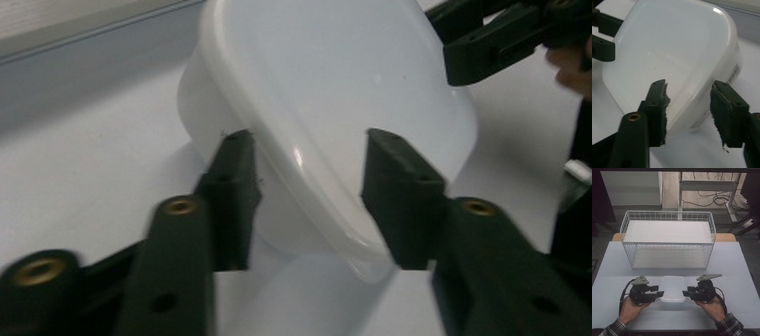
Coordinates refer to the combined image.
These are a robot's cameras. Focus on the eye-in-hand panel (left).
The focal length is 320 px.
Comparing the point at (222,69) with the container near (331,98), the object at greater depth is the container near (331,98).
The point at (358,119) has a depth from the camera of 138 mm.
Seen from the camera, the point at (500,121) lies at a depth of 289 mm.
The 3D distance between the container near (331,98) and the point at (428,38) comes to 86 mm.
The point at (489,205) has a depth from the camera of 75 mm.
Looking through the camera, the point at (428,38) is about 178 mm away.
